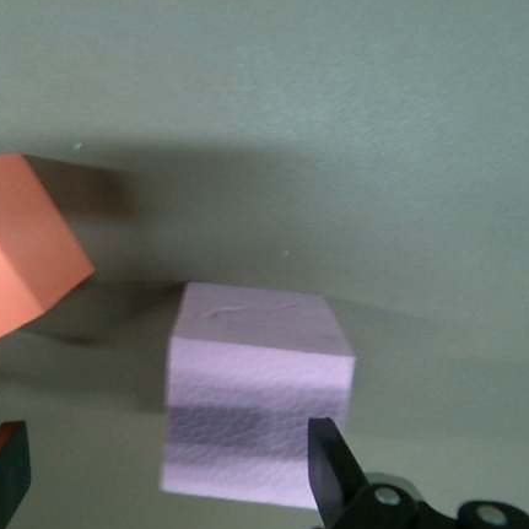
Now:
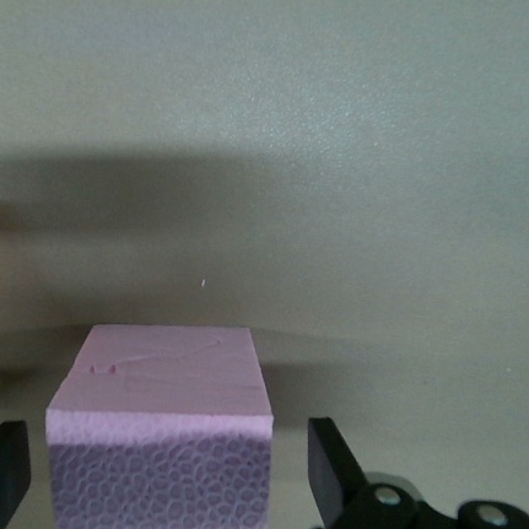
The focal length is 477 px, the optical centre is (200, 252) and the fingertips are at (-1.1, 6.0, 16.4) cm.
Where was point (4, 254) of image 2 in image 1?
[117, 216]
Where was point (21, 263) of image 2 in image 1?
[130, 224]
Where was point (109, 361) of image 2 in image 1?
[211, 309]
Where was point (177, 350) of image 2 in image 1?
[264, 306]
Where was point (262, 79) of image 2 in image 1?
[355, 80]
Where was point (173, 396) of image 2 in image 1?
[270, 337]
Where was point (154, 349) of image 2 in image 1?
[245, 303]
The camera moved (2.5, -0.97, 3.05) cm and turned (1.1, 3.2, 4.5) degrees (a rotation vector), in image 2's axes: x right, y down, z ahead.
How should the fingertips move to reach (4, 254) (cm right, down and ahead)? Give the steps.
In image 1: (117, 216)
Lens distortion: small
With the camera's turn undone = (117, 216) rotated by (-1.1, -3.2, -4.5) degrees = (87, 233)
Disparity in x = 87 - 4 = 83 px
Pixels from centre = 87 - 200 = -113 px
Depth = (focal length × move right - pixels from centre × move ahead) / disparity = (477 × 2.5 - (-113) × 3.05) / 83 = (1192.5 - (-344.65)) / 83 = 1537.15 / 83 = 18.5 cm
Right of the camera = (x - centre x) × depth / focal length = (4 - 200) × 18.5 / 477 = -7.6 cm
Down from the camera = (y - centre y) × depth / focal length = (254 - 252) × 18.5 / 477 = 0.1 cm
From the fingertips = (right, down, depth) - fingertips = (-7.6, 0.1, 18.5) - (-1.1, 6.0, 16.4) = (-6.5, -5.9, 2.1) cm
If I closed now, would that point be between the fingertips? no
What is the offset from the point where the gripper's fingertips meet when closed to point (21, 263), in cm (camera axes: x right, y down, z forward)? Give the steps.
In image 1: (130, 224)
Lens distortion: small
With the camera's turn undone = (130, 224) rotated by (-1.1, -3.2, -4.5) degrees = (101, 240)
Disparity in x = 101 - 21 = 80 px
Pixels from centre = 101 - 200 = -99 px
Depth = (focal length × move right - pixels from centre × move ahead) / disparity = (477 × 2.5 - (-99) × 3.05) / 80 = (1192.5 - (-301.95)) / 80 = 1494.45 / 80 = 18.7 cm
Right of the camera = (x - centre x) × depth / focal length = (21 - 200) × 18.7 / 477 = -7.0 cm
Down from the camera = (y - centre y) × depth / focal length = (263 - 252) × 18.7 / 477 = 0.4 cm
From the fingertips = (right, down, depth) - fingertips = (-7.0, 0.4, 18.7) - (-1.1, 6.0, 16.4) = (-5.9, -5.6, 2.3) cm
If I closed now, would that point be between the fingertips? no
